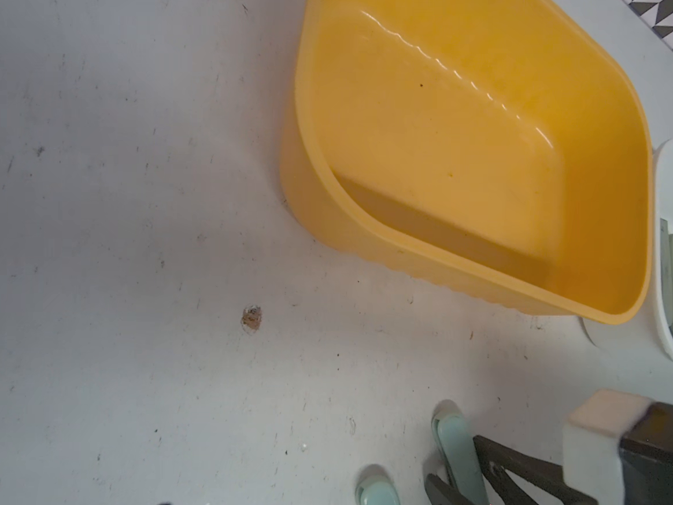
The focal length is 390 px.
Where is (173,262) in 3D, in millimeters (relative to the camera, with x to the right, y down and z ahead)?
(-76, 6, 188)

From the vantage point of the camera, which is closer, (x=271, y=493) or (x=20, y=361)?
(x=20, y=361)

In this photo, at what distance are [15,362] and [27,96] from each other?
0.343 ft

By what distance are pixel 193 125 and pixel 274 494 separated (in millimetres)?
178

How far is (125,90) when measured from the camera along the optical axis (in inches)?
7.68

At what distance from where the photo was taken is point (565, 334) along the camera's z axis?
302 millimetres

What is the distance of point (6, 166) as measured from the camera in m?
0.17

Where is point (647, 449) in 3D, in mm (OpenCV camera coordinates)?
(98, 58, 113)

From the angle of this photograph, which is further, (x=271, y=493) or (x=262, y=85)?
(x=262, y=85)

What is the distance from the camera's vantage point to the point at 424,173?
0.26m

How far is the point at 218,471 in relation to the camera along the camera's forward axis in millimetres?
178

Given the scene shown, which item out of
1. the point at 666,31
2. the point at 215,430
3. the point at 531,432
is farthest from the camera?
the point at 666,31

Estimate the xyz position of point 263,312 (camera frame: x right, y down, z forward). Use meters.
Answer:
(-0.037, 0.031, 0.202)

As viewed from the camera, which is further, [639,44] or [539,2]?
[639,44]

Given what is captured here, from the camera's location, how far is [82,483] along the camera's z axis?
15.6 cm

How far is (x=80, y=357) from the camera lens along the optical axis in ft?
0.54

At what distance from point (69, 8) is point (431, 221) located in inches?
8.35

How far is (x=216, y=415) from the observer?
0.18 metres

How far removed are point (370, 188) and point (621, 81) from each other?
0.19 metres

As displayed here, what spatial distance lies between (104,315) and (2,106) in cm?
9.0

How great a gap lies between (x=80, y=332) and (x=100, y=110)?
0.09 metres

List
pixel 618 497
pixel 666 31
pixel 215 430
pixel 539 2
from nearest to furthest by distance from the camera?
1. pixel 618 497
2. pixel 215 430
3. pixel 539 2
4. pixel 666 31

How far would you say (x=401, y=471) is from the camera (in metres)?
0.22
